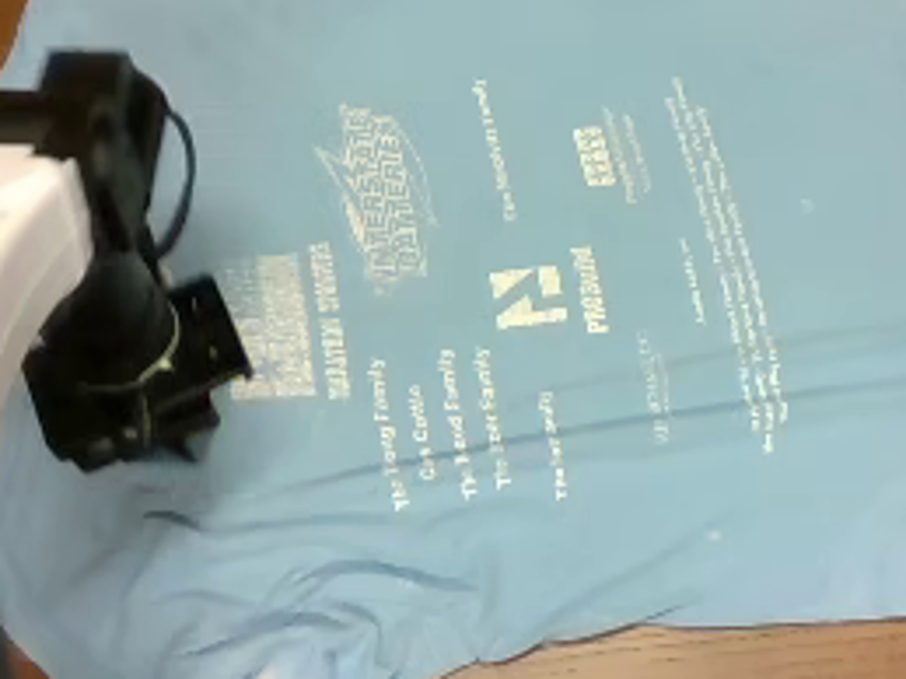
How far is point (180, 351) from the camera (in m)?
0.756
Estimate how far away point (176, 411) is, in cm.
77.6
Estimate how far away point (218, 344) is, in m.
0.769
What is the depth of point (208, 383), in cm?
75.8
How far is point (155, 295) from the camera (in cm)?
72.7
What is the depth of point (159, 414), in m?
0.758
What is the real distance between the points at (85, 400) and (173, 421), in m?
0.042
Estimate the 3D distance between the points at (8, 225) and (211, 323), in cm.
22.0
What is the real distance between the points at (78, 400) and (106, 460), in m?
0.031
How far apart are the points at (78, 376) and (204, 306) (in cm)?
7.7
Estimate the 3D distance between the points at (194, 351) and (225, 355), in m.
0.016
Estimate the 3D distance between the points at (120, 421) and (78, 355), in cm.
5.3
